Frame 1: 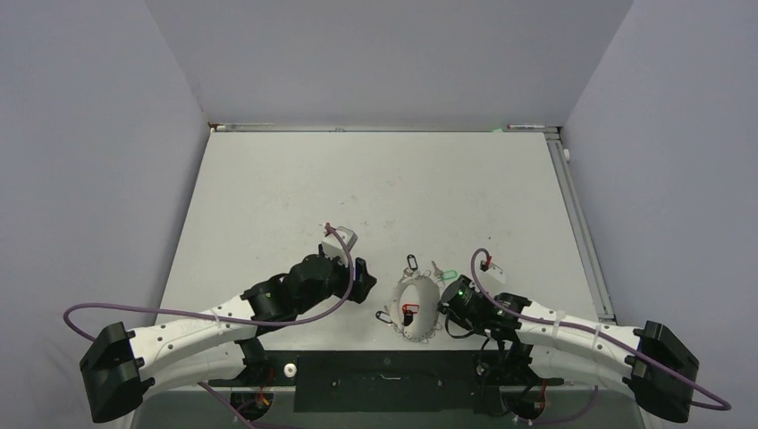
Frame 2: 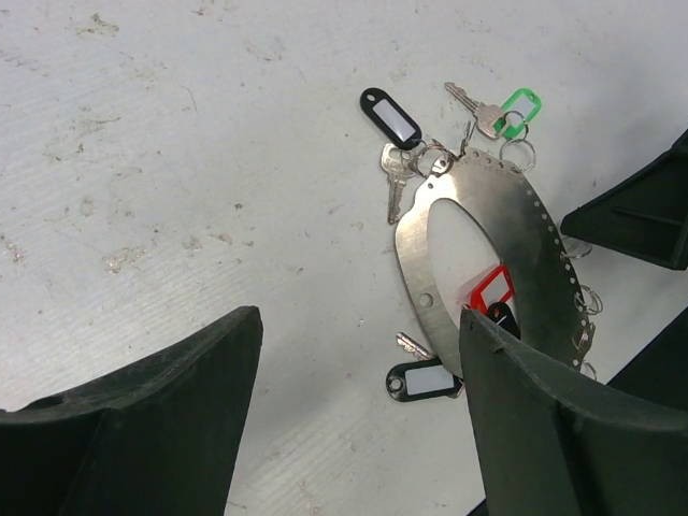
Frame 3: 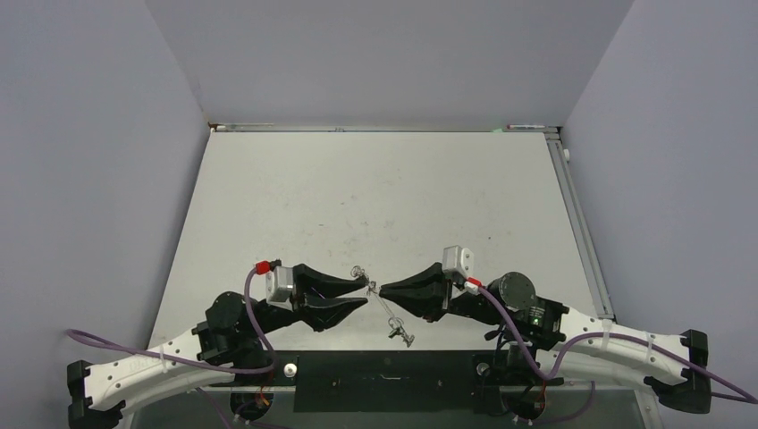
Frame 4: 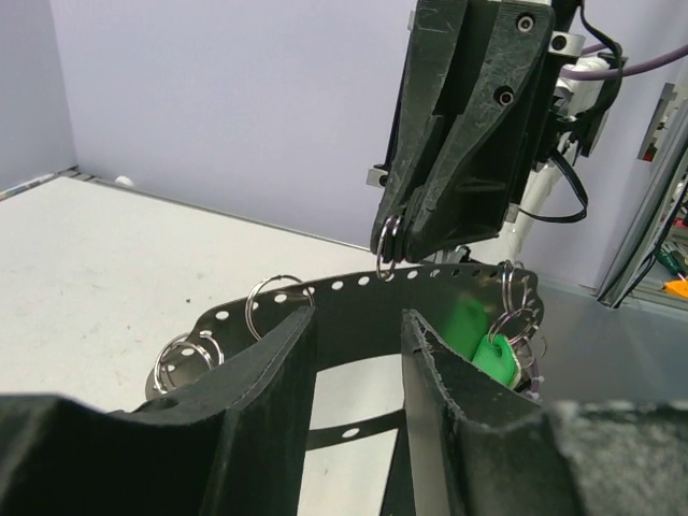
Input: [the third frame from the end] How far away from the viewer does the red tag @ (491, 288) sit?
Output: Approximately 0.293 m
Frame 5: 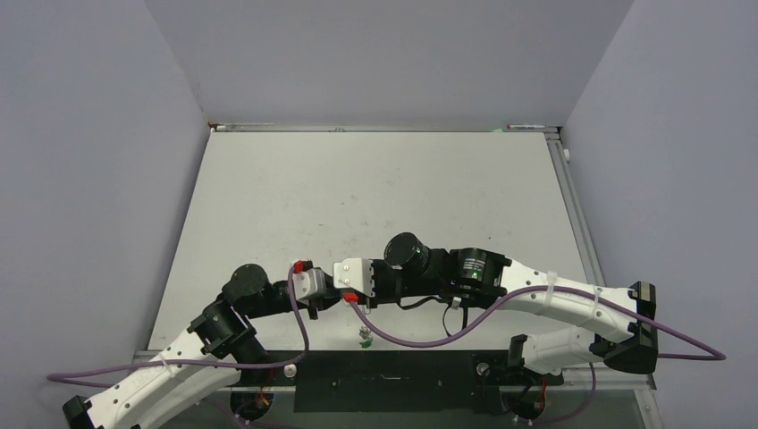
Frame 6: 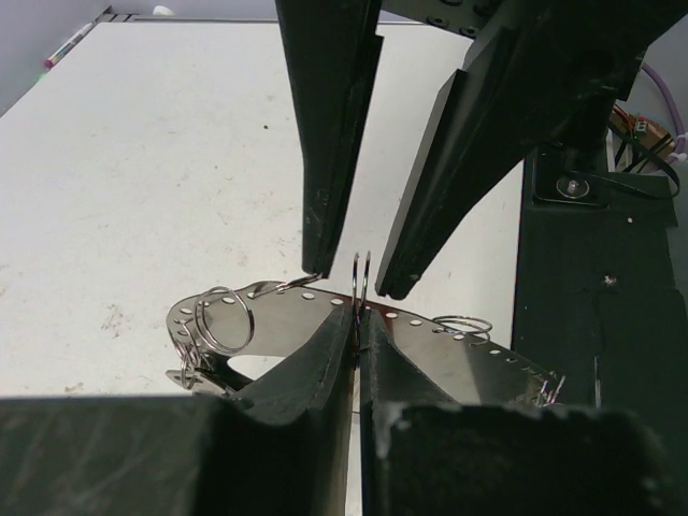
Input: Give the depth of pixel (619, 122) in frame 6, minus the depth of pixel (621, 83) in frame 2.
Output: 0.127 m
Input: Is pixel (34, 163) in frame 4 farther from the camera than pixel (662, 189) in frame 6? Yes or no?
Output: Yes
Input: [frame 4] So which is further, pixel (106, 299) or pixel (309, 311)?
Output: Pixel (106, 299)
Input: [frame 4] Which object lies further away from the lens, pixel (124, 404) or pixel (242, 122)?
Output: Pixel (242, 122)
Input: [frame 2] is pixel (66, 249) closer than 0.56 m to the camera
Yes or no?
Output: Yes
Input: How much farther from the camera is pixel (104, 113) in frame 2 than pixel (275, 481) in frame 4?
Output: 0.175 m
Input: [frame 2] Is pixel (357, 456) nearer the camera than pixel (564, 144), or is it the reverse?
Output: Pixel (357, 456)
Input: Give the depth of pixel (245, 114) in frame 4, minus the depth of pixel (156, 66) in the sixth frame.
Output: 0.118 m
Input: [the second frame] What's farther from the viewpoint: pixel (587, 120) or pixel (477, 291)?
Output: Pixel (587, 120)
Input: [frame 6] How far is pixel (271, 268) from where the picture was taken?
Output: Approximately 0.445 m
